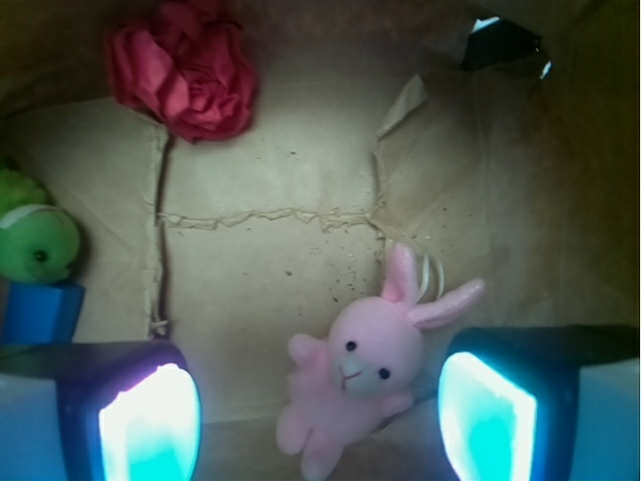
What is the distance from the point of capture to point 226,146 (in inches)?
6.30

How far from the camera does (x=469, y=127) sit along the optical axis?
0.16m

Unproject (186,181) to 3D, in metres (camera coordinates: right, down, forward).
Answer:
(-0.057, -0.031, 0.159)

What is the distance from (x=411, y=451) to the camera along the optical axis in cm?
14.8

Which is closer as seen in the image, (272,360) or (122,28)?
(122,28)

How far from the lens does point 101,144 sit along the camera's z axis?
0.521 feet

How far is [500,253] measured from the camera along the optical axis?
15.5 centimetres

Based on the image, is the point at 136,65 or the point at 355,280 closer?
the point at 136,65

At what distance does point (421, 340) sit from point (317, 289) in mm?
52

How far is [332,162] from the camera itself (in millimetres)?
160

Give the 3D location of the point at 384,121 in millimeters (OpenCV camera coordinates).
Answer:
(39, -60, 159)

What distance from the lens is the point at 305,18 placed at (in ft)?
0.45

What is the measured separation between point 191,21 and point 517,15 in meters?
0.11

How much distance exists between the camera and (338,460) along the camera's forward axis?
13.5cm

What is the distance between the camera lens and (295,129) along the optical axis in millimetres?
161

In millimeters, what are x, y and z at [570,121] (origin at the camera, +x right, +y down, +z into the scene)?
(105, -49, 121)

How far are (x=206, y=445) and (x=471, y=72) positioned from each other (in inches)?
8.62

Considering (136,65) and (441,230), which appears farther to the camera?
(441,230)

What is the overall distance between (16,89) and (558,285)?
267 mm

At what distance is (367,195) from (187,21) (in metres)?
0.10

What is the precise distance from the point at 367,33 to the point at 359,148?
0.05 m
